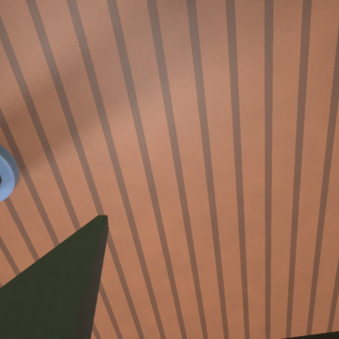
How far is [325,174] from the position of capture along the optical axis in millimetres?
450

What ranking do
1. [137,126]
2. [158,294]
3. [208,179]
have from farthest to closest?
[158,294], [208,179], [137,126]

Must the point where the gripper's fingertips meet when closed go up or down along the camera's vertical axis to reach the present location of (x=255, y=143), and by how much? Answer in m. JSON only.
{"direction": "up", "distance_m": 0.048}

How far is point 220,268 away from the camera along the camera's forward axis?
533mm

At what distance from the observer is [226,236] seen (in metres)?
0.50

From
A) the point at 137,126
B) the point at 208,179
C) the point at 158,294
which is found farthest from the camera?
the point at 158,294

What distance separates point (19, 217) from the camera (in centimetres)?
46.0

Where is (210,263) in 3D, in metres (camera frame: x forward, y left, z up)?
(0.526, -0.066, -0.151)

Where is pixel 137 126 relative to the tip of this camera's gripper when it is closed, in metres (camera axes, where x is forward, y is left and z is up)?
(0.309, 0.058, 0.067)

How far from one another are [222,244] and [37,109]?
32.4cm

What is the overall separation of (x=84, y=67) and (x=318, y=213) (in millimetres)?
377

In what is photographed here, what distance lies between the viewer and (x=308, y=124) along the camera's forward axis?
41.0 centimetres

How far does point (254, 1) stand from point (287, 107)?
0.415 feet

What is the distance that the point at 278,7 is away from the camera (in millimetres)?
341

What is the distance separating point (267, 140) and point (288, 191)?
9.0cm

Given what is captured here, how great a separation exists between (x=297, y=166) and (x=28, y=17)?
364 millimetres

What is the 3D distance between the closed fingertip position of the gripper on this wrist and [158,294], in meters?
0.51

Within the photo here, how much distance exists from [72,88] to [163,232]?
0.24m

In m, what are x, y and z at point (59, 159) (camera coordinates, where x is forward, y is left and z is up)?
(0.417, 0.141, 0.012)

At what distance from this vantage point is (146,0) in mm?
330

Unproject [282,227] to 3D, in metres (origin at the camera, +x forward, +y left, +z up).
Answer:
(0.495, -0.170, -0.087)

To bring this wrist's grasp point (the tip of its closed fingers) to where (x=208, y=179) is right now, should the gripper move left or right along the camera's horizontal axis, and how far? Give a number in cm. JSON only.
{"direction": "right", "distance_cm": 3.2}

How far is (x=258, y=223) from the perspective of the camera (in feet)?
1.60

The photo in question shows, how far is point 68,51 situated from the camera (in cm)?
35.1

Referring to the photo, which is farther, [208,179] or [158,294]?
[158,294]
